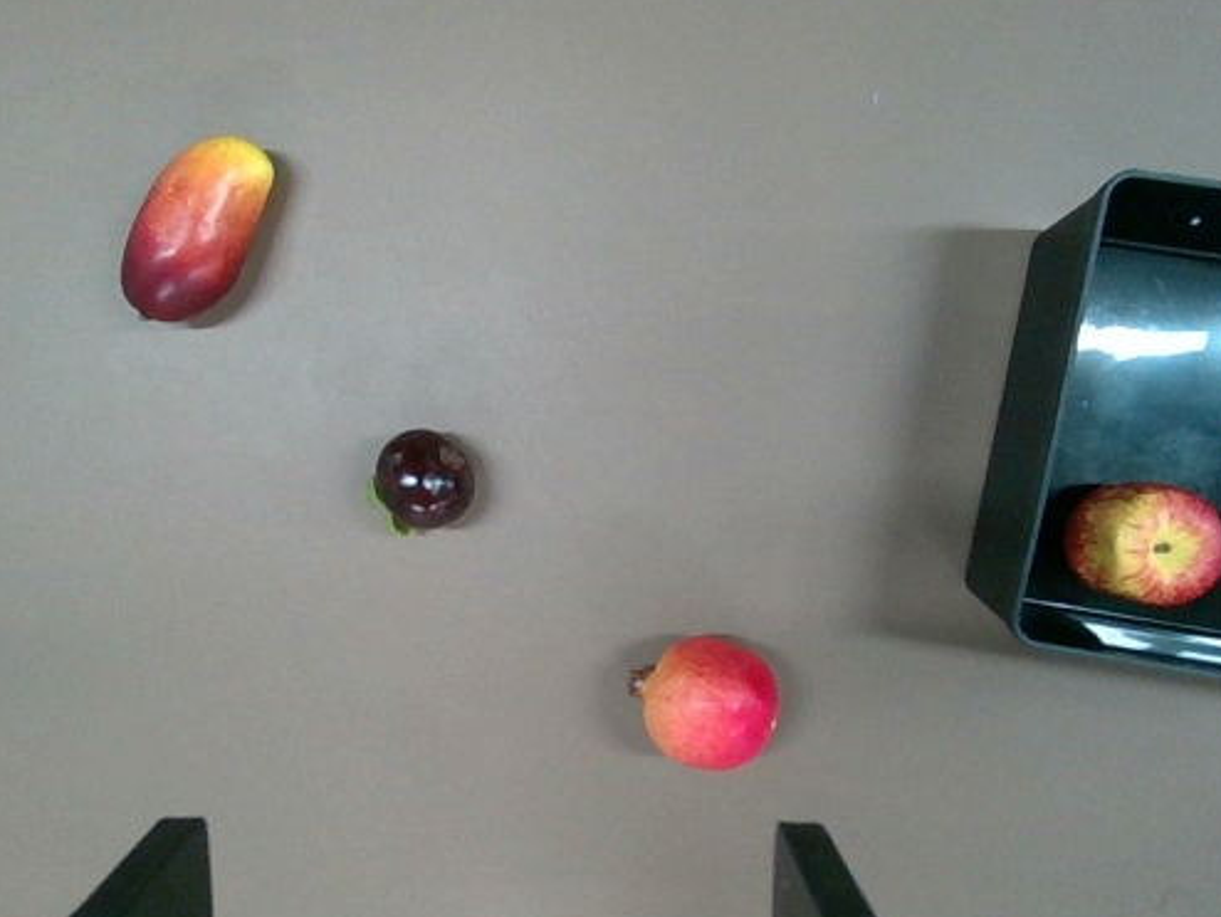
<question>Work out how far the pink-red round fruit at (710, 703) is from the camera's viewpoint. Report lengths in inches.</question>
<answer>The range from the camera to the pink-red round fruit at (710, 703) is 21.3in.</answer>
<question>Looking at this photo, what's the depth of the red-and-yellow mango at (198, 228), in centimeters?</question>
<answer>From where the picture was taken, the red-and-yellow mango at (198, 228) is about 55.6cm away.</answer>
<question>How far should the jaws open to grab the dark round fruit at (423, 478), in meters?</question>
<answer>The physical width of the dark round fruit at (423, 478) comes out to 0.060m.</answer>
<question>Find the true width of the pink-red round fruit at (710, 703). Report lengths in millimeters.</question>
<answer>For the pink-red round fruit at (710, 703), the width is 81mm.</answer>
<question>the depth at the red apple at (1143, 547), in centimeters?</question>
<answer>The distance from the camera to the red apple at (1143, 547) is 51.4cm.</answer>
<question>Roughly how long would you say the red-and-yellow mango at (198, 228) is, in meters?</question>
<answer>Physically, the red-and-yellow mango at (198, 228) is about 0.119m in length.</answer>
